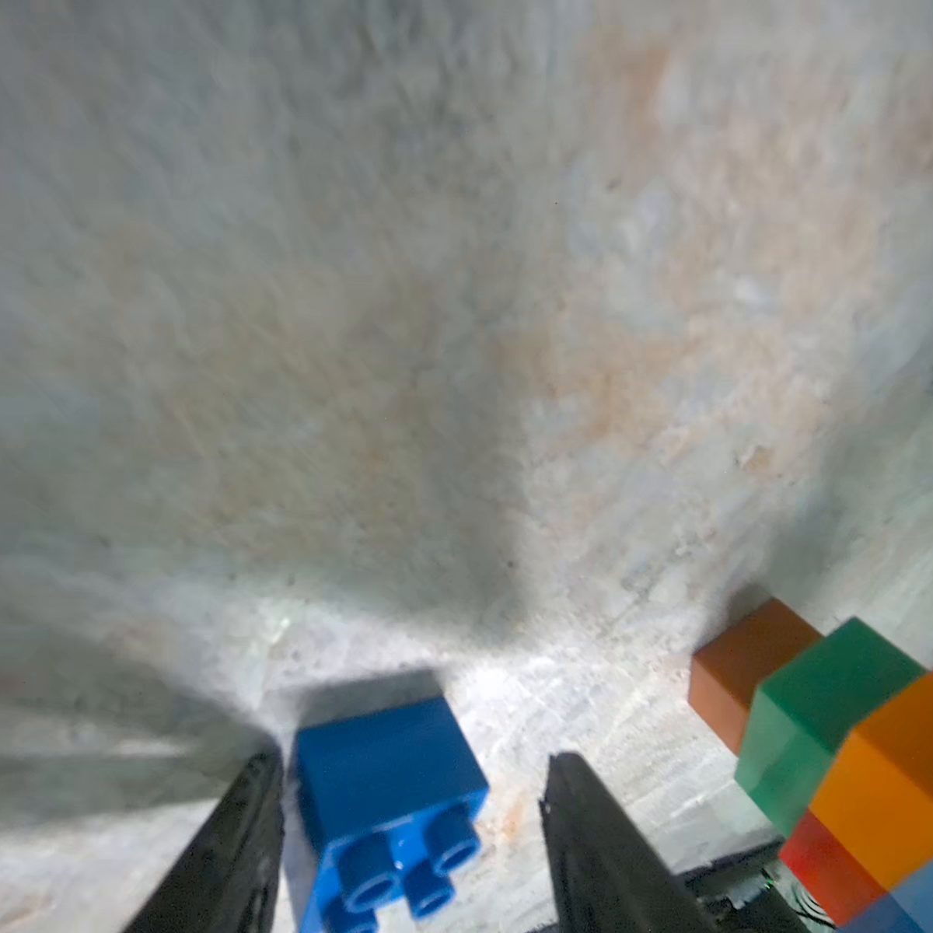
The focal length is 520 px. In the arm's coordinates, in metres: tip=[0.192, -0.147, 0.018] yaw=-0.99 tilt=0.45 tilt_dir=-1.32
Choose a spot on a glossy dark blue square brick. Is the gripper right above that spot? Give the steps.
Glossy dark blue square brick: pixel (385, 774)
Spot straight below the gripper: (412, 772)
Gap right in the image ≈ -0.005 m
Gap up in the image ≈ 0.005 m
Image right, in the arm's axes = (cos(yaw), sin(yaw)) = (cos(-0.99), sin(-0.99)) = (0.549, -0.836)
Image up, in the arm's axes = (-sin(yaw), cos(yaw)) = (0.836, 0.549)
Move = gap right · image right + gap up · image up = -0.005 · (0.549, -0.836) + 0.005 · (0.836, 0.549) = (0.001, 0.007) m
New position = tip + move = (0.192, -0.147) + (0.001, 0.007) = (0.193, -0.140) m
Distance to move = √(0.001² + 0.007²) = 0.007 m
Lined up (within 0.02 m)? 0.007 < 0.02, so yes
